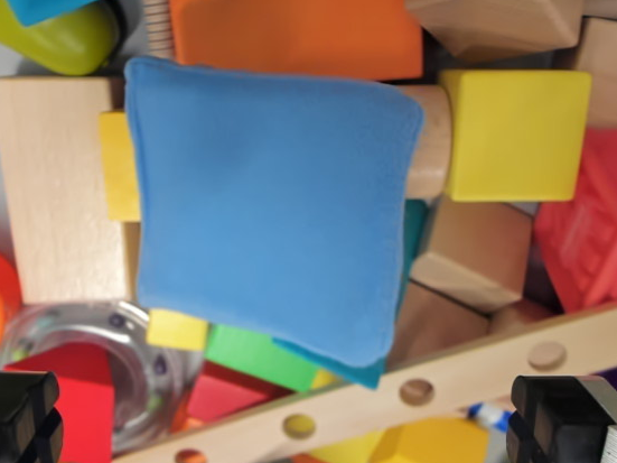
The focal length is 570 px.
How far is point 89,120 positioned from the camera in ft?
0.708

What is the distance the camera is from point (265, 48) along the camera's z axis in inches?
8.17

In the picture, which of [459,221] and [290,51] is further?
[459,221]

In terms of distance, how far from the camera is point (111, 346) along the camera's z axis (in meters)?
0.250

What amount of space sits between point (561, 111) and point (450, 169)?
0.041m

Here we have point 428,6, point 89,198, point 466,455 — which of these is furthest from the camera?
point 466,455

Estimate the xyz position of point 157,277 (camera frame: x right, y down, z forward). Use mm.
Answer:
(-49, 15, 185)

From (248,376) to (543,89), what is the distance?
0.158m

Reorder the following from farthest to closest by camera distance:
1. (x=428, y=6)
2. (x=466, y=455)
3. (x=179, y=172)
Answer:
(x=466, y=455) > (x=428, y=6) > (x=179, y=172)

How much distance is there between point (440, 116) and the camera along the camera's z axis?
201 mm

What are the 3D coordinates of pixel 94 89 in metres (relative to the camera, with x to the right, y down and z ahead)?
(-0.079, -0.053, 0.213)

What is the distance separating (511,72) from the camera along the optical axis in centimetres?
19.3

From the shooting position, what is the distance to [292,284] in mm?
153

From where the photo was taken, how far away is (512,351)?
209 millimetres

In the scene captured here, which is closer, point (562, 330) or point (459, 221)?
point (562, 330)

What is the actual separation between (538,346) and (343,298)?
105mm

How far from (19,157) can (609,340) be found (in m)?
0.229

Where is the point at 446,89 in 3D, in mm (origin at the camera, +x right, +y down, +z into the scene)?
(50, -52, 209)

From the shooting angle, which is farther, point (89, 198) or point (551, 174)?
point (89, 198)

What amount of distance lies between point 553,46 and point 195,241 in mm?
138

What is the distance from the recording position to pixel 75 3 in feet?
0.530

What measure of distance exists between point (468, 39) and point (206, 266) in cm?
12.3

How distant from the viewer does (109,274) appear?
233 millimetres
